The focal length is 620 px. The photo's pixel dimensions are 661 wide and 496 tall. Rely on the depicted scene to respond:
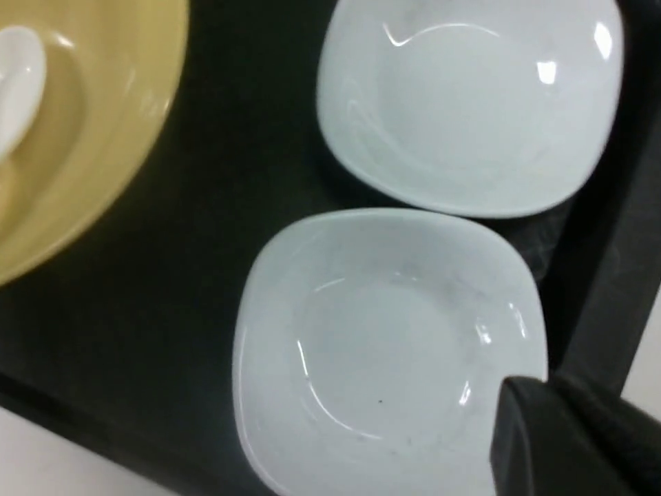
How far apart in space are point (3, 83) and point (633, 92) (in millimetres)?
276

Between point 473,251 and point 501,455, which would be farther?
point 473,251

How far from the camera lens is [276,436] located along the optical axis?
252 millimetres

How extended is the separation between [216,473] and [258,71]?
185 millimetres

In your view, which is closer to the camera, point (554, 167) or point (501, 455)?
point (501, 455)

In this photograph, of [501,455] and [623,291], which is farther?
[623,291]

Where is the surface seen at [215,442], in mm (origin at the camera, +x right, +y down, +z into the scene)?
(-50, 86, 272)

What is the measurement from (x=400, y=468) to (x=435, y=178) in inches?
4.85

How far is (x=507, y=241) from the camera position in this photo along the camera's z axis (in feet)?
0.902

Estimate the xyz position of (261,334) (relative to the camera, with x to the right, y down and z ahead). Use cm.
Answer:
(-2.8, 3.6, 25.7)

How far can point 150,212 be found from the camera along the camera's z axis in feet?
0.953

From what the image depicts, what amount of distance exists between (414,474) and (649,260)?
4.99 inches

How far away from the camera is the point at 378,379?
0.868 feet

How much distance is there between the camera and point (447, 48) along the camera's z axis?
28.4 cm

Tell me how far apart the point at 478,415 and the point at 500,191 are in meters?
0.093

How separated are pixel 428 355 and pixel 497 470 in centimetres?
14.6

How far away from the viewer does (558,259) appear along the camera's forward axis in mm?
272

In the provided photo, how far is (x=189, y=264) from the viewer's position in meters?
0.285

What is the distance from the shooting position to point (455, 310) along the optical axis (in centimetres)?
26.6

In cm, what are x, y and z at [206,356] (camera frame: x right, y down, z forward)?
(-5.6, 4.9, 27.8)

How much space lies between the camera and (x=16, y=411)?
28.0cm
